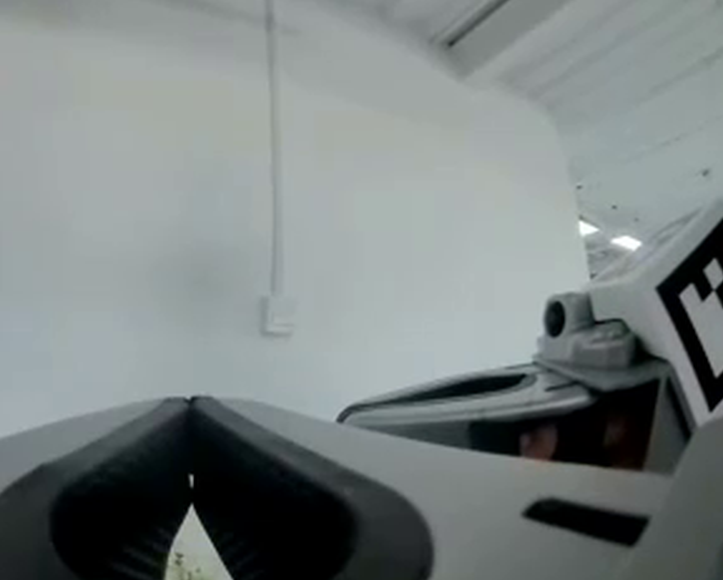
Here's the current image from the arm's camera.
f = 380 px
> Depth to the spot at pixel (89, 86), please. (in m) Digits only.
0.651
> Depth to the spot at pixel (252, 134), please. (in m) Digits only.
0.942
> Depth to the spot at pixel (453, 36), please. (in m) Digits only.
1.549
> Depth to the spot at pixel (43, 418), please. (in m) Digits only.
0.550
